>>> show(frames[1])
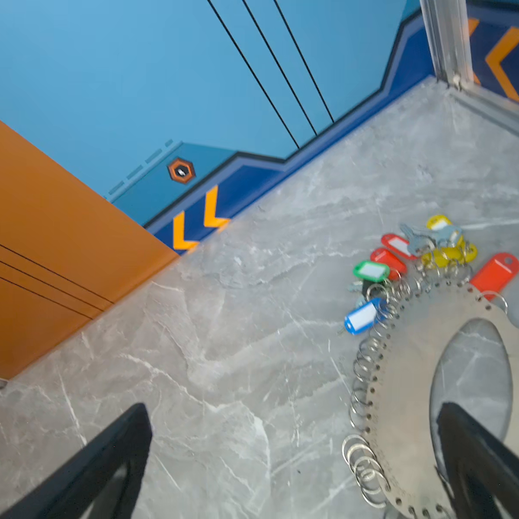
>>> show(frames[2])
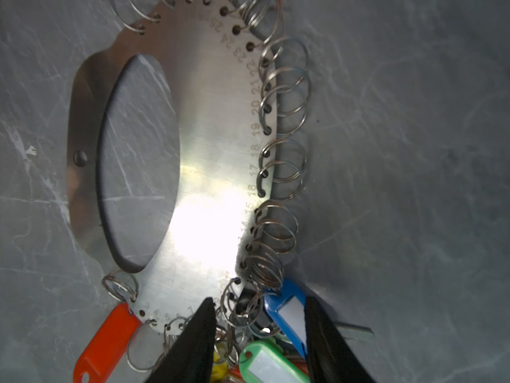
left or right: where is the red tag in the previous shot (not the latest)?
right

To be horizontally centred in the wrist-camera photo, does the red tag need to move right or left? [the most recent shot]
right

